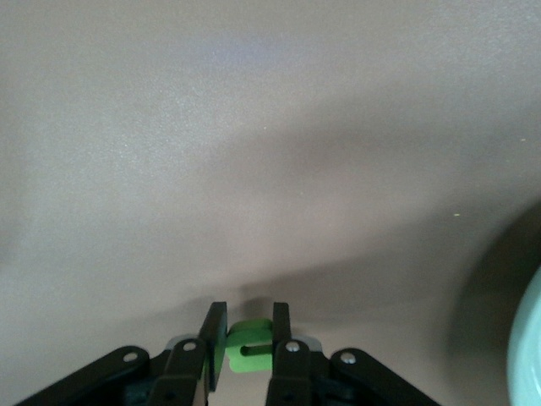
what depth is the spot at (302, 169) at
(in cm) 15.9 cm.
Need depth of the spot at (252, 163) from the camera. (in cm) 16.0 cm.
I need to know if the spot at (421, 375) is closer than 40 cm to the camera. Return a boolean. True
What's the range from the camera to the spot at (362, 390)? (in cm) 9.6 cm.
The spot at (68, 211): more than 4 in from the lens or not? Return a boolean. True
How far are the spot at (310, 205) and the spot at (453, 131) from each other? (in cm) 7.4 cm.
